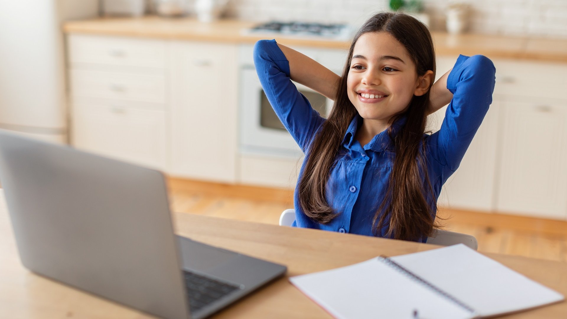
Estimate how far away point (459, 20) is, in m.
3.125
